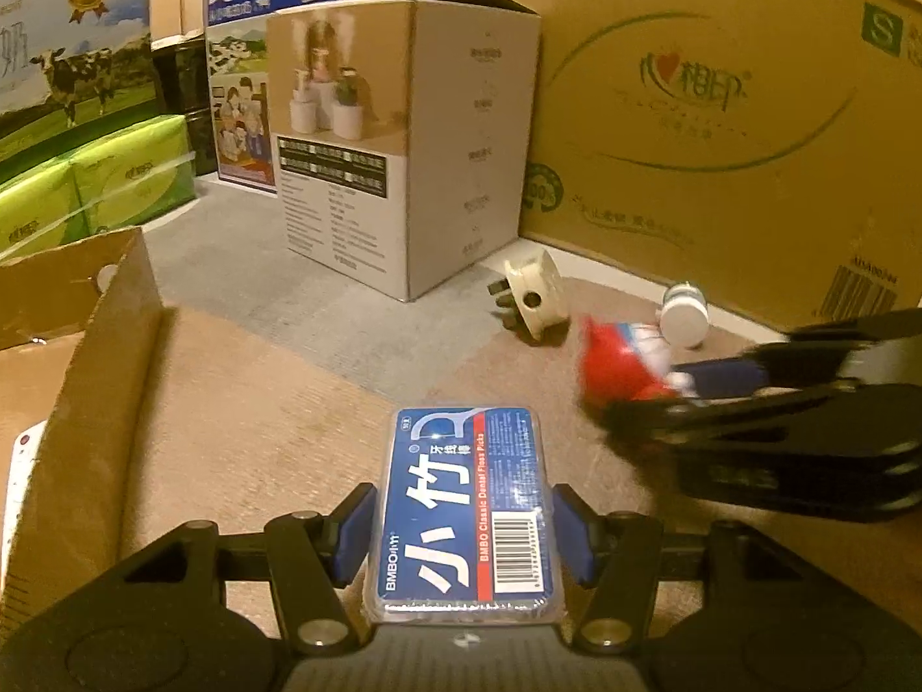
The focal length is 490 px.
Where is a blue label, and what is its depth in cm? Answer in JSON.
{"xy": [465, 527], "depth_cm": 12.7}
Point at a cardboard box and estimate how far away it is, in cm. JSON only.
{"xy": [400, 149], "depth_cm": 23.1}
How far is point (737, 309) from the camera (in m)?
0.31
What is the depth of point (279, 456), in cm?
19.7
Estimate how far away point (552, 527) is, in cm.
12.6
